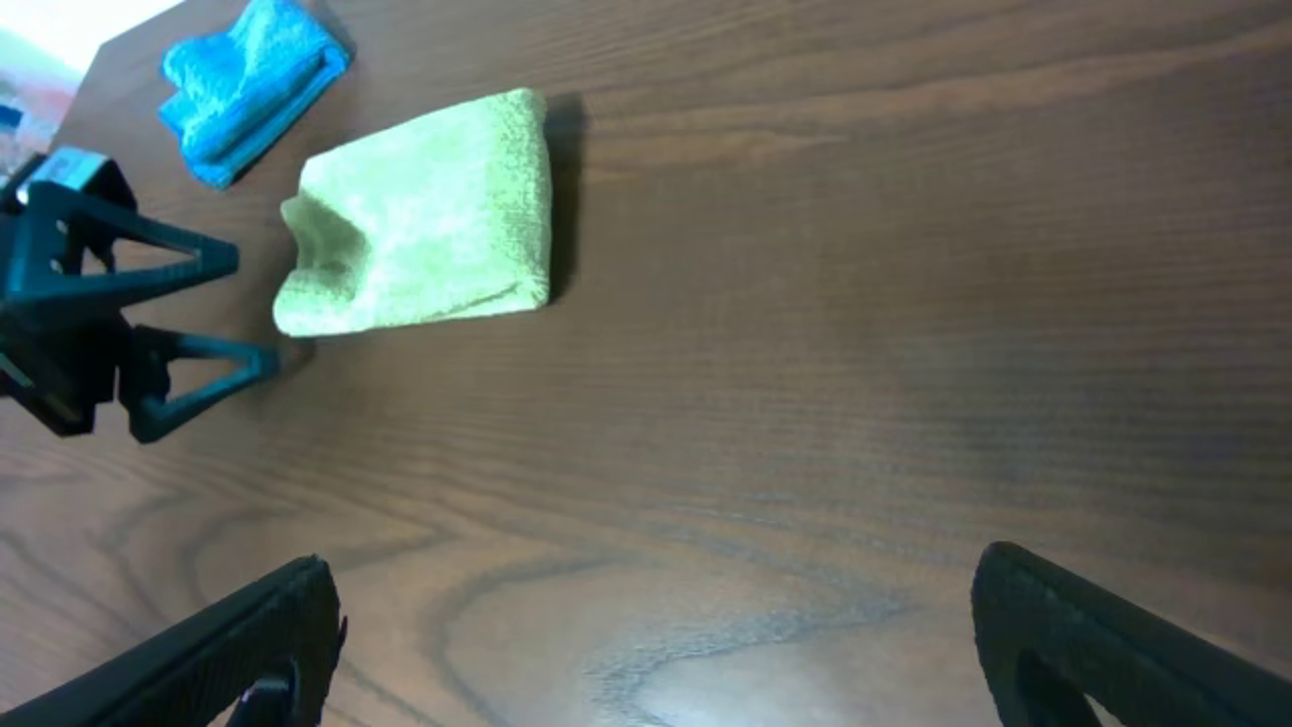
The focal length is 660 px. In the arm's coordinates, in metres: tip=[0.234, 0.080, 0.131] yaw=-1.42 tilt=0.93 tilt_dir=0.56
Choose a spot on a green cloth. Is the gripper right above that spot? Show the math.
Green cloth: pixel (418, 211)
Spot straight below the gripper: (843, 622)
Offset right in the image ≈ -0.176 m
Offset up in the image ≈ 0.188 m
Image right, in the arm's axes = (cos(yaw), sin(yaw)) = (cos(-1.42), sin(-1.42)) = (0.150, -0.989)
Image up, in the arm's axes = (-sin(yaw), cos(yaw)) = (0.989, 0.150)
Move = offset right × image right + offset up × image up = -0.176 × (0.150, -0.989) + 0.188 × (0.989, 0.150) = (0.160, 0.202) m
Goal = tip + move = (0.234, 0.080) + (0.160, 0.202) = (0.394, 0.282) m
Distance to move = √(0.160² + 0.202²) = 0.258 m
Lined up (within 0.02 m)? 0.258 ≥ 0.02, so no
